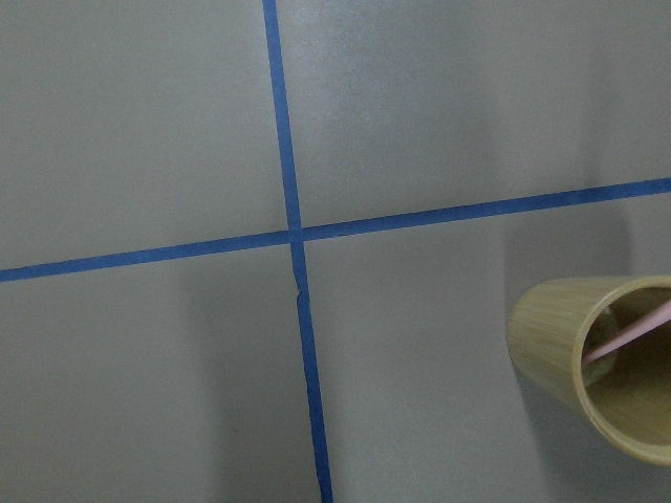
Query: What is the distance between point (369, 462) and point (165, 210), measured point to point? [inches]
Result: 9.6 inches
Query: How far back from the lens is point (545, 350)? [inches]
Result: 10.2 inches
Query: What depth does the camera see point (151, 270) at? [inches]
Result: 14.8 inches
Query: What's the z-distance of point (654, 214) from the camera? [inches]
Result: 13.4 inches
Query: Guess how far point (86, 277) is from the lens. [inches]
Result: 15.0 inches
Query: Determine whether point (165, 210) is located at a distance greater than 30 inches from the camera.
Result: No
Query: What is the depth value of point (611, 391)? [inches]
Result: 12.1 inches
